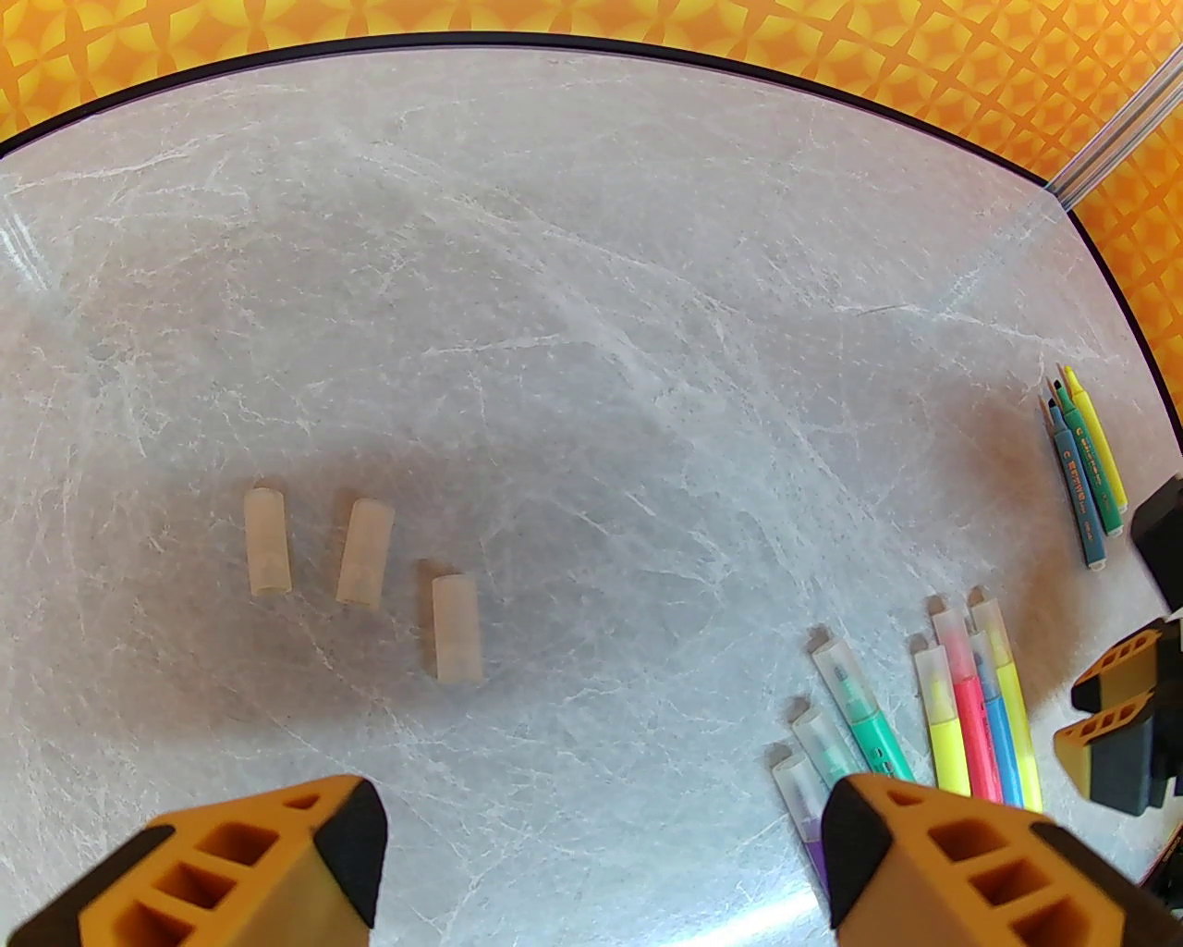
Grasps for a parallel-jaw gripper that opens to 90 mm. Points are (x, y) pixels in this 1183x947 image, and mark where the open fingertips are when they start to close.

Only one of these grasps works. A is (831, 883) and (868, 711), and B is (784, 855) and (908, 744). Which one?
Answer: B

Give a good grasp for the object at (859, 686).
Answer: [[801, 644], [873, 790]]

